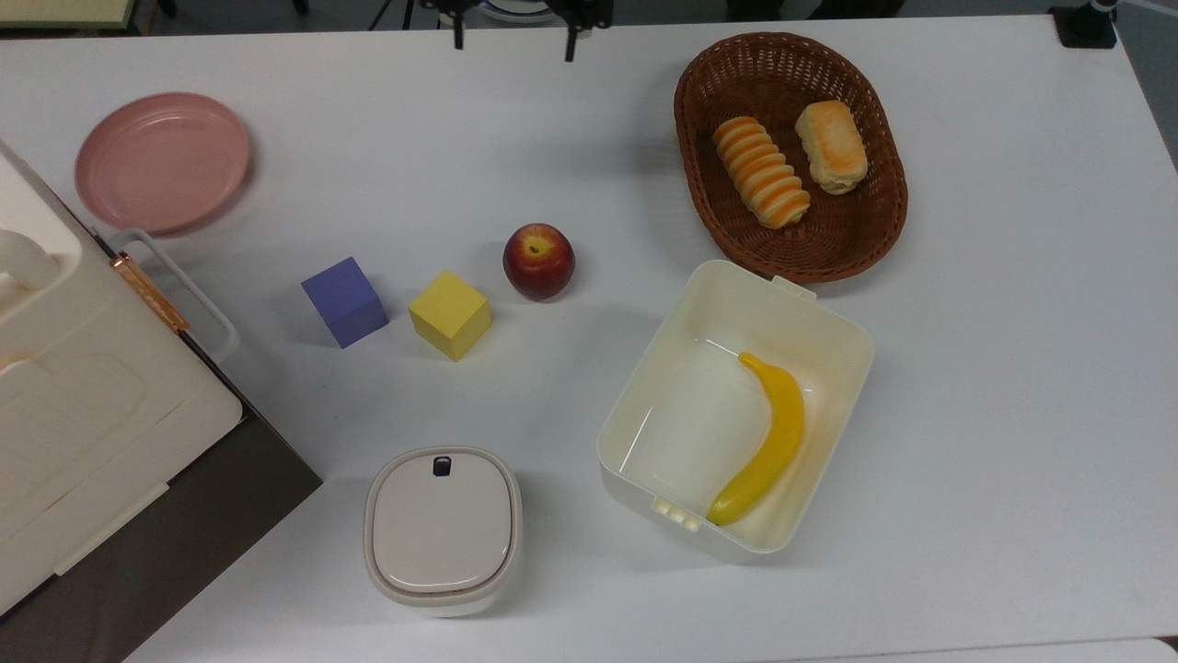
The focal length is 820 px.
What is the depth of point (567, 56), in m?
0.687
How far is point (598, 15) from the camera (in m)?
0.641
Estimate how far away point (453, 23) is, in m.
0.656
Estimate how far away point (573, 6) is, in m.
0.657
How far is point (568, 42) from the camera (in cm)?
67.2
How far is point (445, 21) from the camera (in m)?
0.659
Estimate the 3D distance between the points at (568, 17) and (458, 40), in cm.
9.5
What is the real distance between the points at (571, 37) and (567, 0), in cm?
3.5
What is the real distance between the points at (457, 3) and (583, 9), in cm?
9.9
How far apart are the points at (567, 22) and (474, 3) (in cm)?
7.4
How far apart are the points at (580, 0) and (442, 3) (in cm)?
10.9
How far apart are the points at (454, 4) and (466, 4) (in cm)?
1.1
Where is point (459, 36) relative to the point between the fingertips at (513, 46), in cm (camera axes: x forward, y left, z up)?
-2.0, 4.2, 0.1
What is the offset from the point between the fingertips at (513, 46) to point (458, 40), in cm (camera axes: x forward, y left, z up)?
-2.0, 4.3, -0.2
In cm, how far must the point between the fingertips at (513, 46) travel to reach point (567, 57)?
4.8
